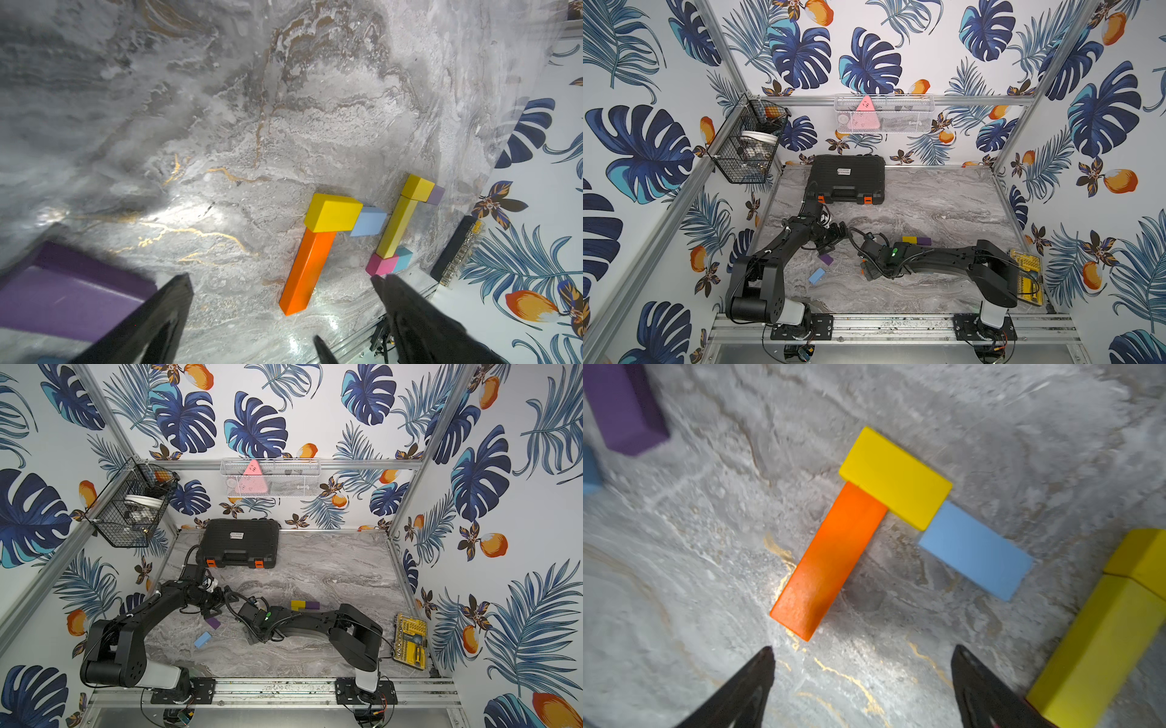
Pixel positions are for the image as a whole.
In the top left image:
Question: Measure the gap from the fingertips to the long yellow bar located at (x=397, y=227).
A: 246 mm
B: 80 mm
C: 116 mm
D: 169 mm
Answer: A

Question: Distance the end effector must still advance to come level with the small magenta block located at (x=379, y=265)?
A: 73 mm
B: 283 mm
C: 143 mm
D: 557 mm
Answer: C

Question: What side-to-side motion aligns the claw with the small magenta block located at (x=379, y=265)?
A: left by 134 mm
B: right by 134 mm
Answer: B

Question: How do I reposition the tool tip sideways and up or down so it's aimed at the dark purple block located at (x=63, y=293)?
A: left by 102 mm, then down by 0 mm
B: right by 102 mm, then down by 0 mm
Answer: A

Question: What is the distance between the camera and the dark purple block located at (x=63, y=293)?
A: 93 mm
B: 24 mm
C: 38 mm
D: 59 mm
Answer: A

